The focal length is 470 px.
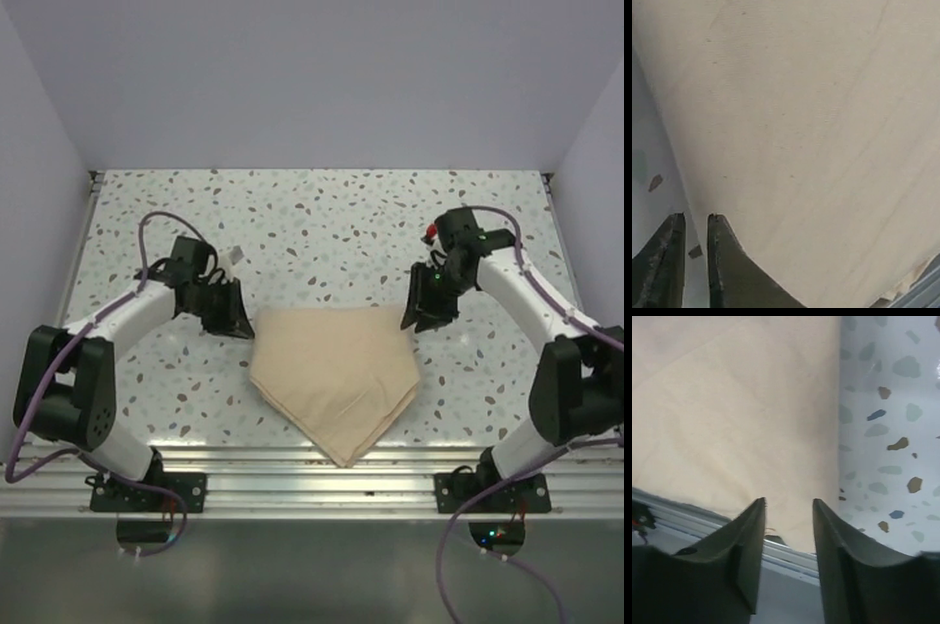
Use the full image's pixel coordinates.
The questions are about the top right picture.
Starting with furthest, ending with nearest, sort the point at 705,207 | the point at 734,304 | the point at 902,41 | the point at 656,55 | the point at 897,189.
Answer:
1. the point at 897,189
2. the point at 902,41
3. the point at 705,207
4. the point at 656,55
5. the point at 734,304

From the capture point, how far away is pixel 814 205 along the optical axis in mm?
187

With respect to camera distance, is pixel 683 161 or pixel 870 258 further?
pixel 870 258

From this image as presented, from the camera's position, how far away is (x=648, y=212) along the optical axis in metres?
0.206

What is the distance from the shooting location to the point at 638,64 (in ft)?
0.571

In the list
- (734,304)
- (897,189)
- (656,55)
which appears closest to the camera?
(734,304)

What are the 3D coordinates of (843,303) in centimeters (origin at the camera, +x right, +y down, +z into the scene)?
(2.8, 7.5, 24.0)

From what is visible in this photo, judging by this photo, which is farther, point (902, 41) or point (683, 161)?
point (902, 41)

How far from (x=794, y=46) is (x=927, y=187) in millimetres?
118

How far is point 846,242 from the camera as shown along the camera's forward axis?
21.5 centimetres

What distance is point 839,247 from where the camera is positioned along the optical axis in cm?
21.2

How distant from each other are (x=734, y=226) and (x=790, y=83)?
5.4 centimetres

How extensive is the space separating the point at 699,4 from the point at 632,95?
5.8cm

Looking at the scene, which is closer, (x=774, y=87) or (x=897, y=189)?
(x=774, y=87)

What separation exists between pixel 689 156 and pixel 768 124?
2.9 centimetres

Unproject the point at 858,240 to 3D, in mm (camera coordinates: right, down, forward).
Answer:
(33, 39, 220)

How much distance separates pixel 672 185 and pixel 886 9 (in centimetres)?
11.6

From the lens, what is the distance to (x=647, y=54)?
138 millimetres

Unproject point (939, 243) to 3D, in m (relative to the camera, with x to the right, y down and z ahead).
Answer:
(0.086, 0.051, 0.278)

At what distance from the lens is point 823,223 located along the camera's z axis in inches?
7.71

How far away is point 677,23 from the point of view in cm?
13.3

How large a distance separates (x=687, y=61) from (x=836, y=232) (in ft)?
0.342

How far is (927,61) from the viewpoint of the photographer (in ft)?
0.647
